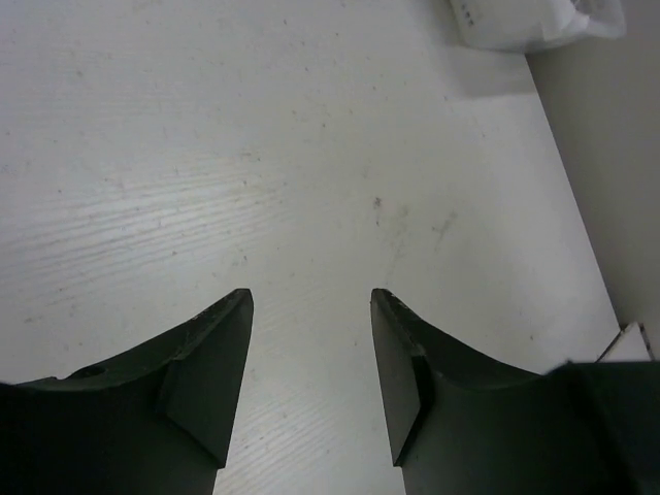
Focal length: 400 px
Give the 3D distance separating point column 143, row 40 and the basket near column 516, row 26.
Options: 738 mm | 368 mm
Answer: 368 mm
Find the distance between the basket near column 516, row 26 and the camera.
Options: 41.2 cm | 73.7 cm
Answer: 41.2 cm
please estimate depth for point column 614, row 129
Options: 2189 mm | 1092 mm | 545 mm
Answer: 545 mm
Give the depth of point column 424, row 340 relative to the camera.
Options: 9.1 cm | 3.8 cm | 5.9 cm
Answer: 9.1 cm
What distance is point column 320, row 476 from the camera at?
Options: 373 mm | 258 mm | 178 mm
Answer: 258 mm
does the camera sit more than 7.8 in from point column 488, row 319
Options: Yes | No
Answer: Yes
